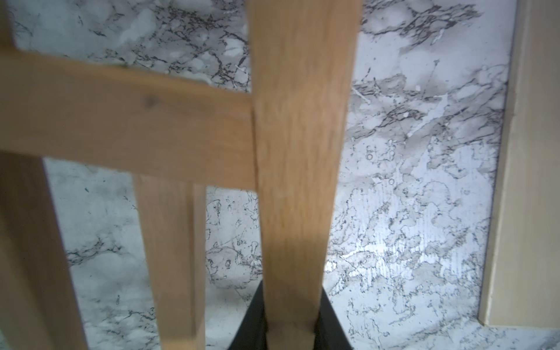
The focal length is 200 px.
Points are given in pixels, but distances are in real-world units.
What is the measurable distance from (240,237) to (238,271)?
0.110 ft

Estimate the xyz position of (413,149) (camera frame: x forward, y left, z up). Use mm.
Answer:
(180, -117, 25)

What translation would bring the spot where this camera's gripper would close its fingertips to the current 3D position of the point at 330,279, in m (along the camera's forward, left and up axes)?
(0.101, -0.044, -0.044)

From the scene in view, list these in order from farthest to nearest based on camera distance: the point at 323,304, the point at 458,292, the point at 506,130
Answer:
the point at 458,292
the point at 506,130
the point at 323,304

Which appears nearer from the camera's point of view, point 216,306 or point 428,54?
point 428,54

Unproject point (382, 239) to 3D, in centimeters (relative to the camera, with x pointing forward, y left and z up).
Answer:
(19.0, -9.3, -5.6)

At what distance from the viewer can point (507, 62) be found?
169mm

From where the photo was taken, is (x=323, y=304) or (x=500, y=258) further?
(x=500, y=258)

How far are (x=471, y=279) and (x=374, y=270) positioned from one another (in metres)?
0.094

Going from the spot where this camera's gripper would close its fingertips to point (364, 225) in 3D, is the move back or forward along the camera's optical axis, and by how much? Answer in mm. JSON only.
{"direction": "forward", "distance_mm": 94}

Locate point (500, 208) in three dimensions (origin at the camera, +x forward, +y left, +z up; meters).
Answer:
(0.176, -0.194, -0.025)

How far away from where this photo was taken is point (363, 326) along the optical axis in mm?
201

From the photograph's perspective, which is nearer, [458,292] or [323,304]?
[323,304]

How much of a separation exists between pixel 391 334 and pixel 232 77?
0.932ft

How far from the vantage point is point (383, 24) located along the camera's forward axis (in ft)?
0.556

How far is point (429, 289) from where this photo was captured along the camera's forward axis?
193mm

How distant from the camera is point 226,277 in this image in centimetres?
19.8

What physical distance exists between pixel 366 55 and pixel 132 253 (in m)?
0.285

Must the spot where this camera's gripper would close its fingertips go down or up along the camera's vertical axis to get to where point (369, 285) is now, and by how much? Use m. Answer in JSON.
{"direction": "down", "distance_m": 0.050}

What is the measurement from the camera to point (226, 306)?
7.96 inches

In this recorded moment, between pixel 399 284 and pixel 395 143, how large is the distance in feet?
0.427

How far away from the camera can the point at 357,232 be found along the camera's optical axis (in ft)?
0.624

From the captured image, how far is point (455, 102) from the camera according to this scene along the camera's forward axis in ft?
0.573

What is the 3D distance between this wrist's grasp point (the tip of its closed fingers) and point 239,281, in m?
0.124

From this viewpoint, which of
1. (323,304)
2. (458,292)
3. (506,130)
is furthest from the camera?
(458,292)

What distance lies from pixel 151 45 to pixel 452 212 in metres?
0.314

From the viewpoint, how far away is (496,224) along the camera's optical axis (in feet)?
0.586
